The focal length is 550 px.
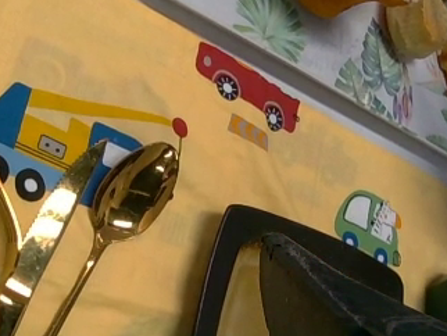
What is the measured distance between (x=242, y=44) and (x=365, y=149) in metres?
0.15

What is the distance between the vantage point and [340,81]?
1.557 ft

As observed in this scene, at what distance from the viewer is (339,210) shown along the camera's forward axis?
458 millimetres

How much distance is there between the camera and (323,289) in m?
0.10

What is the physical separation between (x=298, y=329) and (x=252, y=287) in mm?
270

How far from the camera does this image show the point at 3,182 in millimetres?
284

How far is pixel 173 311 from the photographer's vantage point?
0.34 m

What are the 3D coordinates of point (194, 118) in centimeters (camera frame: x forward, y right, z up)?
(37.4, -2.1, 3.3)

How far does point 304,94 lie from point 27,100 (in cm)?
23.1

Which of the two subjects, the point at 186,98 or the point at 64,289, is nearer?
the point at 64,289

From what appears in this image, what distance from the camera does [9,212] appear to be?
269 millimetres

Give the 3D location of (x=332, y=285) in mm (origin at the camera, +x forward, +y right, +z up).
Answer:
(106, 20, -22)

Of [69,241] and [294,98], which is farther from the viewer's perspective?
[294,98]

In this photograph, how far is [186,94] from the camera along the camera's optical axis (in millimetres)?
373

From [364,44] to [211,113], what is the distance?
0.19 metres

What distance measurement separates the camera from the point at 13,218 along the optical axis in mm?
271

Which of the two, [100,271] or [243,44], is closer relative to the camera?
[100,271]
